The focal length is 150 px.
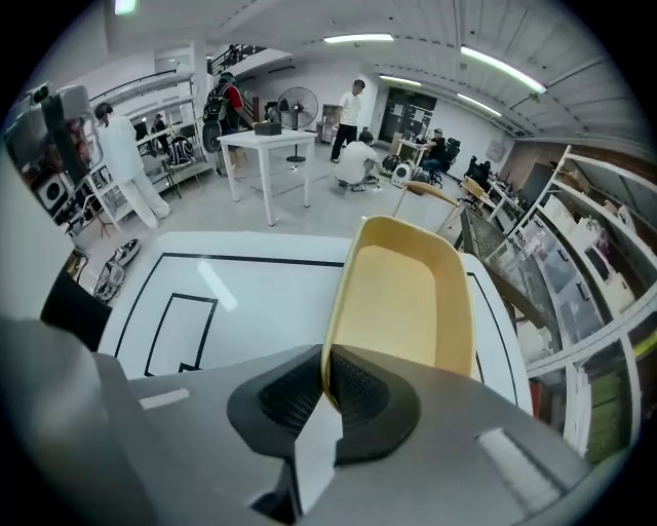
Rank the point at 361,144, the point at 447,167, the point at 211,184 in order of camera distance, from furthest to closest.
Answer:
the point at 447,167
the point at 211,184
the point at 361,144

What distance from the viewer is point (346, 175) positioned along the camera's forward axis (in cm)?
191.4

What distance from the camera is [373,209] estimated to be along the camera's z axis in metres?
1.926

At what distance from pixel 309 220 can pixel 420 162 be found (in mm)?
3162

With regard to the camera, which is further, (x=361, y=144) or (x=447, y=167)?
(x=447, y=167)

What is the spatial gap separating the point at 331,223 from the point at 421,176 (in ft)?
7.218

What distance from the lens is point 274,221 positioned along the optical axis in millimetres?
1443

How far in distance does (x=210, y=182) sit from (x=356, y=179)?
227.9 cm

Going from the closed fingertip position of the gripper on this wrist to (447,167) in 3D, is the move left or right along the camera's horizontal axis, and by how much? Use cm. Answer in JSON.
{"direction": "right", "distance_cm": 278.8}

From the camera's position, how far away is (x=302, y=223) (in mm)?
1545

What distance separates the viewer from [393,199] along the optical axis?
2222 mm

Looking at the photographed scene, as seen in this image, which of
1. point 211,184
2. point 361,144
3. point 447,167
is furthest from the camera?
point 447,167

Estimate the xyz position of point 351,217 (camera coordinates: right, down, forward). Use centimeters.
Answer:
(27.0, -55.8, 173.1)

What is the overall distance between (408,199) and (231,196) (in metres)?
2.709

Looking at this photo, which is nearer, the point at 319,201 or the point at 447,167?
the point at 319,201

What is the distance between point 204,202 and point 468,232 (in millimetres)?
2632

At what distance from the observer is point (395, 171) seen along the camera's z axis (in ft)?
8.089

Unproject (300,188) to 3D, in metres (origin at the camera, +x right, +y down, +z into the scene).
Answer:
(-0.388, -1.075, 2.012)

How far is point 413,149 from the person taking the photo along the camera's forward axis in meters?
2.798

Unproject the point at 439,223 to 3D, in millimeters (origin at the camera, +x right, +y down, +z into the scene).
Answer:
(1741, -660, 2072)

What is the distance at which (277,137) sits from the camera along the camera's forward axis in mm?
927

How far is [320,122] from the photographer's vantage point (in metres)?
3.682

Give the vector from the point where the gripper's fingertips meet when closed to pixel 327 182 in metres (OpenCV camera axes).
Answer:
(0.004, -1.348, 2.133)

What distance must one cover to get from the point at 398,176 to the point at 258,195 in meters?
2.437

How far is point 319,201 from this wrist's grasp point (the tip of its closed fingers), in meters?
1.944
